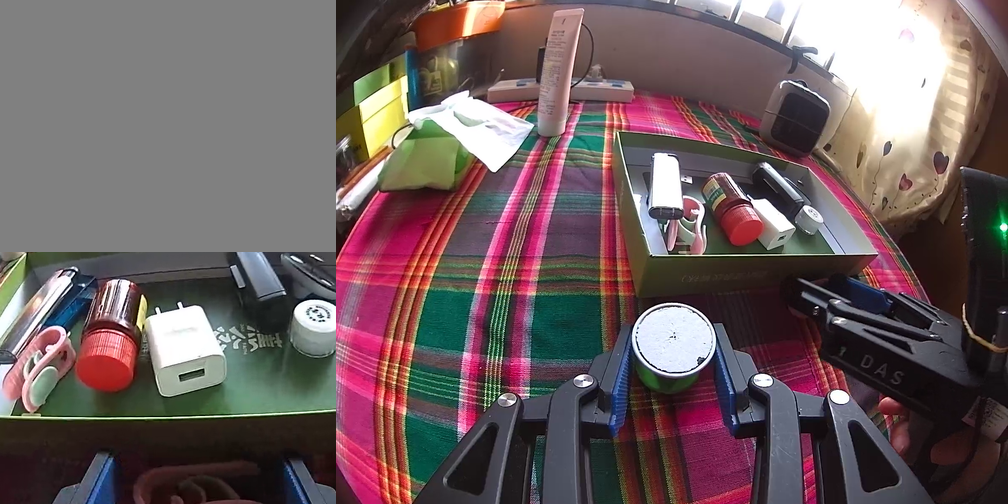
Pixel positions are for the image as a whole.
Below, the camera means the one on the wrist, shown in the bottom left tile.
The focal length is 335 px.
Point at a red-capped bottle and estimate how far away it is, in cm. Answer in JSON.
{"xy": [110, 344], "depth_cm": 14.8}
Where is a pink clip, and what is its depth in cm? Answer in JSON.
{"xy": [197, 499], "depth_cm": 12.0}
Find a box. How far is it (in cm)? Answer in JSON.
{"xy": [170, 428], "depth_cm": 11.6}
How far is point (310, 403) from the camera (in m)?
0.15
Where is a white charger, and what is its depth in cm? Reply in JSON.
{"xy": [186, 350], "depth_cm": 15.1}
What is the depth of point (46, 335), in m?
0.18
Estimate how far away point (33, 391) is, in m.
0.15
